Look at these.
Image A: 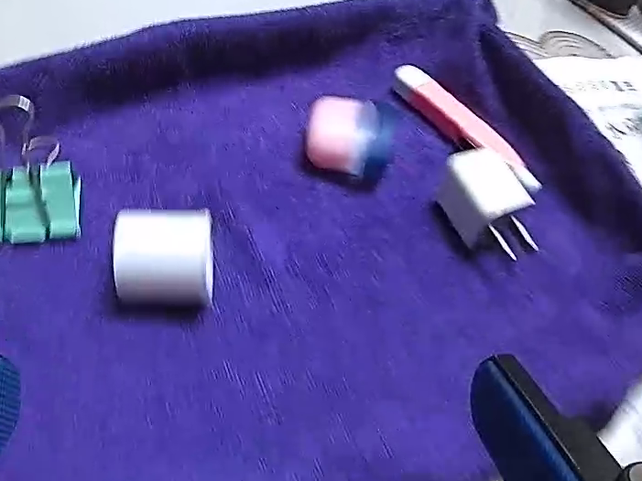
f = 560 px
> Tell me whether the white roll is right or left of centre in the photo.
left
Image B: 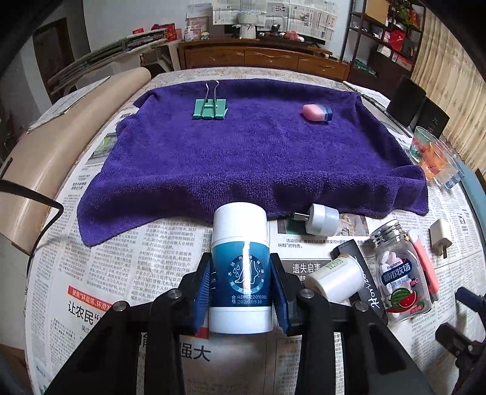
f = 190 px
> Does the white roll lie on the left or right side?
right
